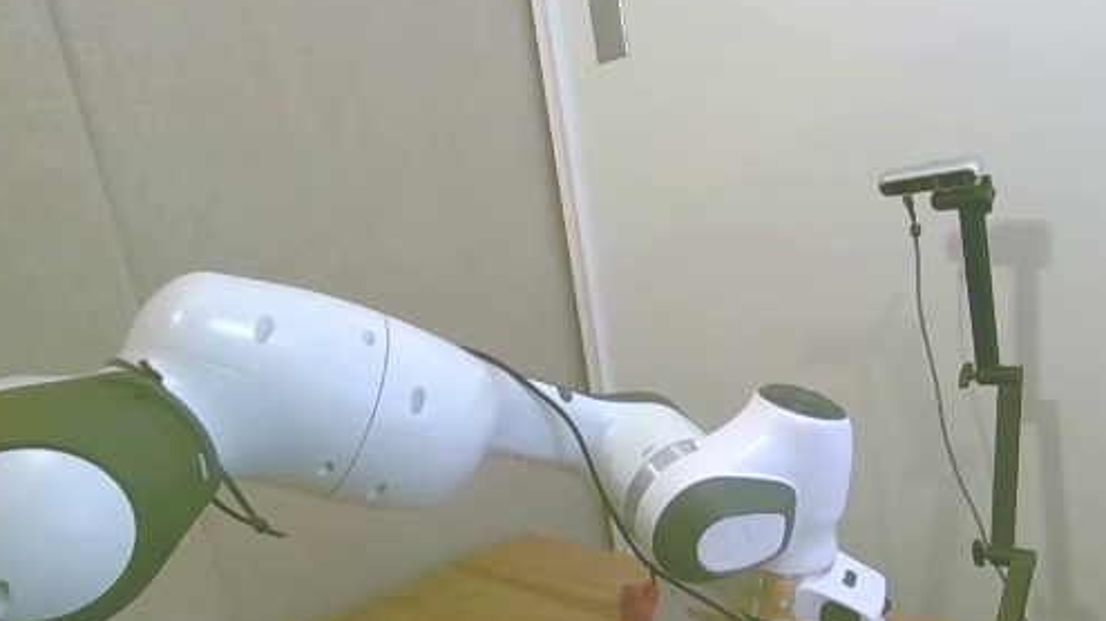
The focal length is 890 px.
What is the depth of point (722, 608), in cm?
73.3
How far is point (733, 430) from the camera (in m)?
0.63
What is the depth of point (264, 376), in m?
0.43
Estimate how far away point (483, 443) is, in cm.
51.5
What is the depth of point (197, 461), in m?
0.40
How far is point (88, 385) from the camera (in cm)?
37.5
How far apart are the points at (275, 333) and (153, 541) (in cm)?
11.7
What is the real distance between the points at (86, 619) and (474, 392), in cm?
21.4
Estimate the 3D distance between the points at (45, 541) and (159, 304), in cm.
13.6
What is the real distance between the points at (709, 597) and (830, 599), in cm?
10.6
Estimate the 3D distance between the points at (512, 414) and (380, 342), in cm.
16.1
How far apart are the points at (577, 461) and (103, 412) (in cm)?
36.0
